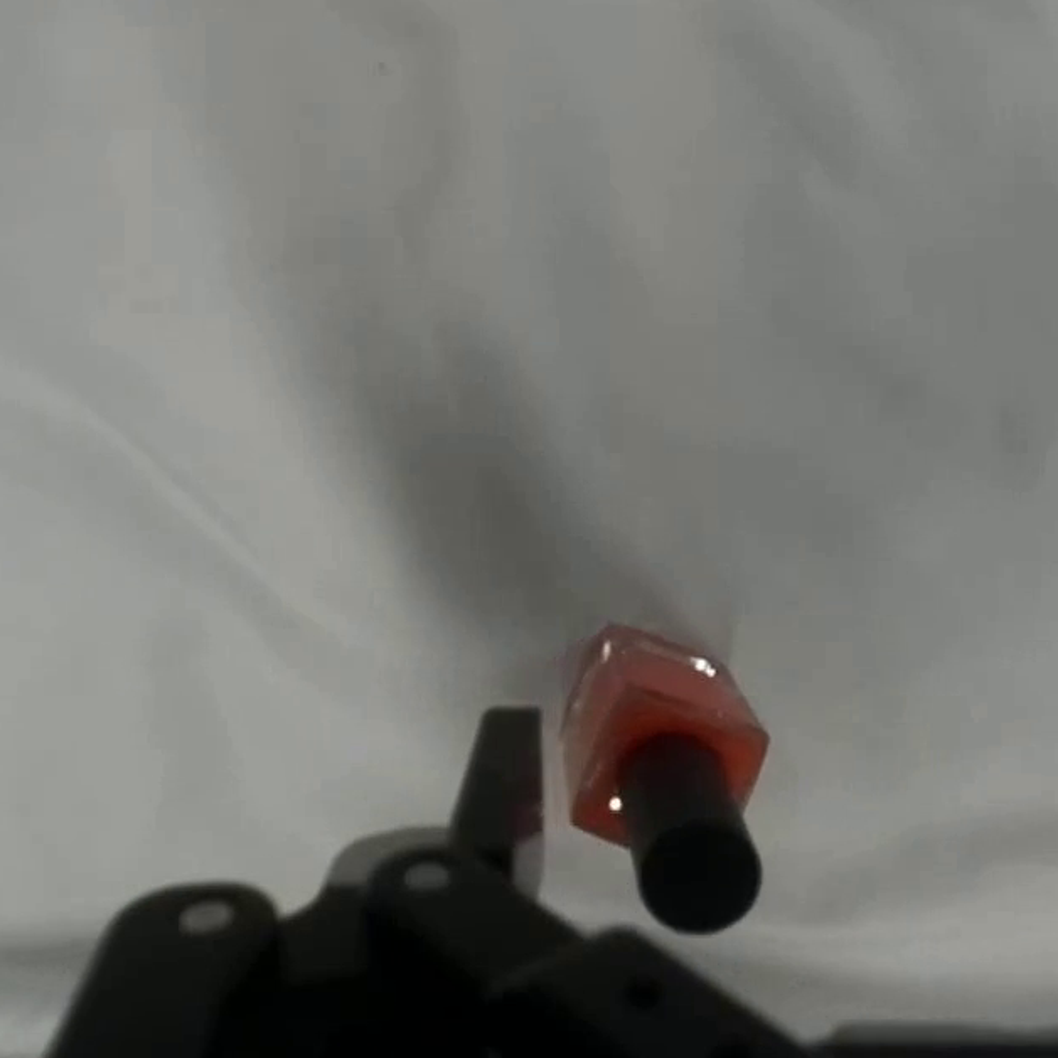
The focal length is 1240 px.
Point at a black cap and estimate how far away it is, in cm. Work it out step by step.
Pixel: (699, 875)
Opposite edges: (632, 852), (740, 816)
Apparent size = √((740 - 632)² + (852 - 816)²) = 114 px
Real size ≈ 1.6 cm
Distance from the camera = focal length × real size / apparent size = 1240 × 1.6 / 114 = 17.4 cm
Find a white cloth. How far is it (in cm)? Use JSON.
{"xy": [221, 341], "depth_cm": 22.3}
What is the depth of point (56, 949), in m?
0.245
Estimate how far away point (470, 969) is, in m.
0.100
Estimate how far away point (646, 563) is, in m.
0.240
